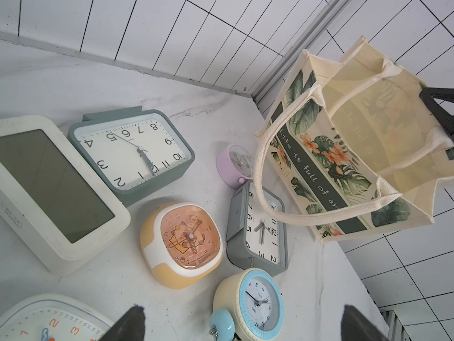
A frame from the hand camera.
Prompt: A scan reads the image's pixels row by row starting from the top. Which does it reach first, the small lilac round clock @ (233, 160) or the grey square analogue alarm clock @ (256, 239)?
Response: The small lilac round clock.

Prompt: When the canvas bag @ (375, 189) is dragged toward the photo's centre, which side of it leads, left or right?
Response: Left.

